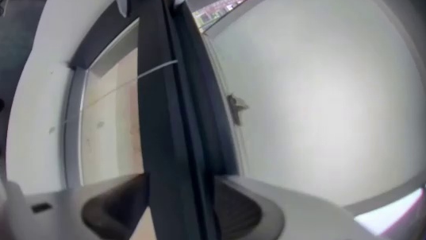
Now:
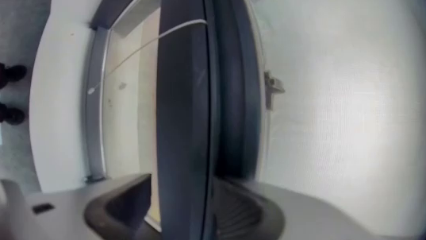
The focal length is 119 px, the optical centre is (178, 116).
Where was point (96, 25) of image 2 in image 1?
[75, 65]
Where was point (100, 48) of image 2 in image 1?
[78, 87]
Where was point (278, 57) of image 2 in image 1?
[238, 80]
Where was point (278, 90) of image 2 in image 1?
[243, 107]
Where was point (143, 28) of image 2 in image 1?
[118, 69]
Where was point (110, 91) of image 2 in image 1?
[88, 130]
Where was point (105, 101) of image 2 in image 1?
[84, 140]
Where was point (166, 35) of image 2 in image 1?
[144, 76]
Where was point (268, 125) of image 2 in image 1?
[242, 138]
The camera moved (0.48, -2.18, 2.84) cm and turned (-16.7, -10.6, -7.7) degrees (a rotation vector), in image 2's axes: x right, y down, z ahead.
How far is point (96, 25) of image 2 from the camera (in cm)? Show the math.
Same point in image 1: (75, 65)
Lens distortion: too large to triangulate
Depth by eye ≈ 51.2 cm
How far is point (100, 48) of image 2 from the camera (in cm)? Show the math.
Same point in image 1: (78, 87)
Lens distortion: too large to triangulate
Depth by eye ≈ 54.9 cm
